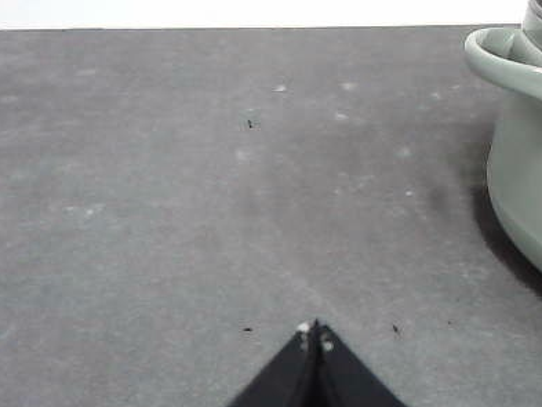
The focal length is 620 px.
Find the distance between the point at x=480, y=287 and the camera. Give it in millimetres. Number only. 330
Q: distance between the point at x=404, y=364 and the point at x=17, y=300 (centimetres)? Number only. 20.1
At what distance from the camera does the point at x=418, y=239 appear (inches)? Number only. 14.6
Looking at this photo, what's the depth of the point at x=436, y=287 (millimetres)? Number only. 332
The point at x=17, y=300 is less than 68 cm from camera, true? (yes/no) Yes.
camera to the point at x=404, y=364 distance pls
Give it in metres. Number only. 0.285
